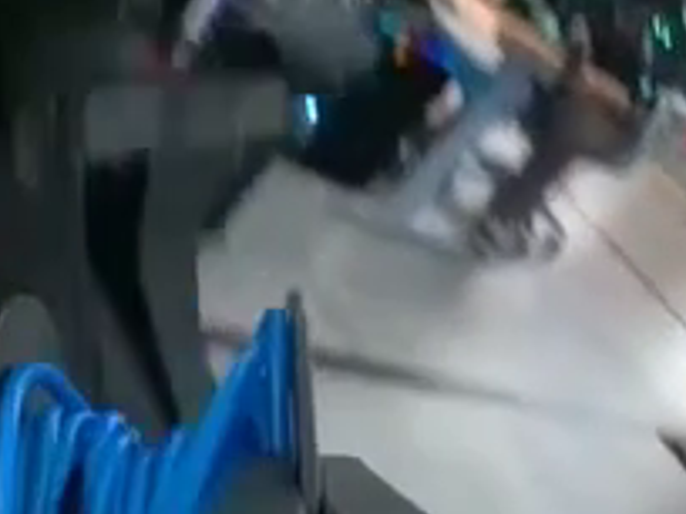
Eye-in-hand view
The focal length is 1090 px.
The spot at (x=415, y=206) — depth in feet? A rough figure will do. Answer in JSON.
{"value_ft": 12}
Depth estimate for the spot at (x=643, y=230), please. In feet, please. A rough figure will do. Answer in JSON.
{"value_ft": 17}
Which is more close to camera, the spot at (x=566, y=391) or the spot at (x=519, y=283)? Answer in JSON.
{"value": "spot at (x=566, y=391)"}
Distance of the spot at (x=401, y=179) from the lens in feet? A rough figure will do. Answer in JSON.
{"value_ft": 12}
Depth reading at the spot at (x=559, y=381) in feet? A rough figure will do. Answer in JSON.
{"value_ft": 11}
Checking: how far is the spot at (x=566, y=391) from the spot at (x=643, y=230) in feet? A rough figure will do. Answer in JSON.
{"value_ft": 7}
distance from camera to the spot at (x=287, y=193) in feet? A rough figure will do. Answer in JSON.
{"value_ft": 10}
